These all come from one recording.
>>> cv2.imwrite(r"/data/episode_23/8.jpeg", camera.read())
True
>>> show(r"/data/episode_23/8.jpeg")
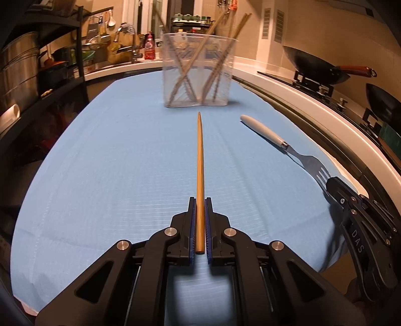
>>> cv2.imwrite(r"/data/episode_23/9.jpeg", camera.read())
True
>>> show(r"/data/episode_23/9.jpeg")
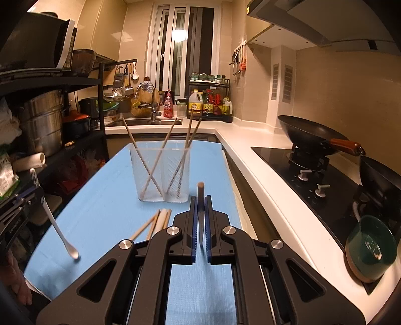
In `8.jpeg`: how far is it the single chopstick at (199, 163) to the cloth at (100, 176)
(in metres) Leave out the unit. 0.117
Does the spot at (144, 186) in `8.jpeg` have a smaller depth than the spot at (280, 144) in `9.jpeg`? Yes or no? yes
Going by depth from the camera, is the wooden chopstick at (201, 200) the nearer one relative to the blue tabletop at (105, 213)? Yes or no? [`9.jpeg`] yes
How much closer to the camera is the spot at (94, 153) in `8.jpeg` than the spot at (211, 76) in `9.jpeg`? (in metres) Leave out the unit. 1.121
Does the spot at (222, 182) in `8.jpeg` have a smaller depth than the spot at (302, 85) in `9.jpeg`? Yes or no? yes
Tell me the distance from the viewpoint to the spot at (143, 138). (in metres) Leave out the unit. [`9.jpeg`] 1.030
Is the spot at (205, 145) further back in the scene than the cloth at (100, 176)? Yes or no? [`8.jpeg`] yes
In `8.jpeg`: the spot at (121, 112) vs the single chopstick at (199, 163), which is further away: spot at (121, 112)
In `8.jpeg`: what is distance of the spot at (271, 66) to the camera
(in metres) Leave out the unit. 0.917
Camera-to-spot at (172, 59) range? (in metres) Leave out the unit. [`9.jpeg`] 1.377
